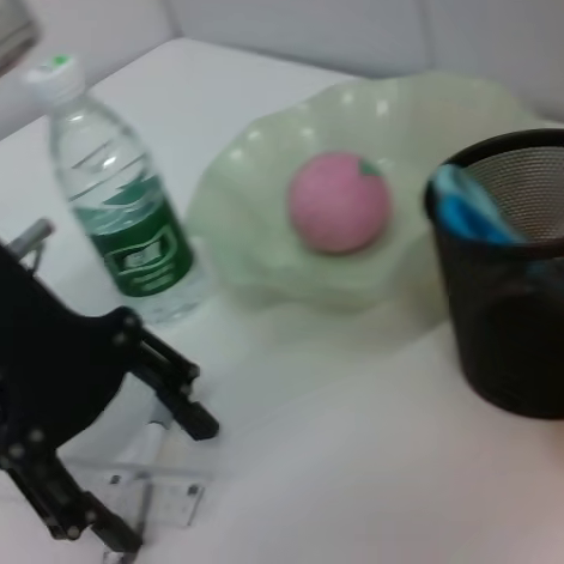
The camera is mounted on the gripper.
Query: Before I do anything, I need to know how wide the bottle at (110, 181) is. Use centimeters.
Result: ~5.5 centimeters
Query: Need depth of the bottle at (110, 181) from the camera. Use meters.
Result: ~0.416 meters
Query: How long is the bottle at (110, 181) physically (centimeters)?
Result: ~17.7 centimeters
